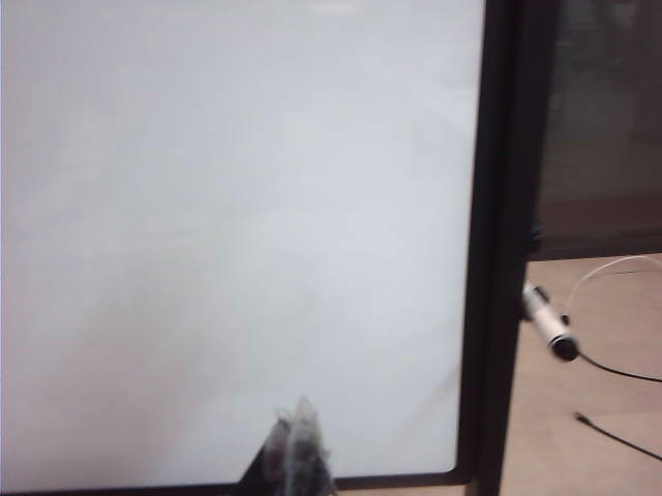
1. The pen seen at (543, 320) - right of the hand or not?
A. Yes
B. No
A
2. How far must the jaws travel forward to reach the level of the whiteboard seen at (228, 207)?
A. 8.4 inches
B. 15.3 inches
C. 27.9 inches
A
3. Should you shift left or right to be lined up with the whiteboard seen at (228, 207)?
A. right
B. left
B
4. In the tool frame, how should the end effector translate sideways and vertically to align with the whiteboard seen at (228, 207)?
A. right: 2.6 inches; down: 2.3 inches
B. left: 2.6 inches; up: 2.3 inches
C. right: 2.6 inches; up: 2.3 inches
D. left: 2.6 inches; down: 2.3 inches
D
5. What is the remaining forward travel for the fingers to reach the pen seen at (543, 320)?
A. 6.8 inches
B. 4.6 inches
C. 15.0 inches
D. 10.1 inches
A
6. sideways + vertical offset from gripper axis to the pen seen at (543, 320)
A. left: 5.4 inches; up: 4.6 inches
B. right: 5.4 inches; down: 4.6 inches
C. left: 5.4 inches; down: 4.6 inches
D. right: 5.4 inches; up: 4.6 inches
B
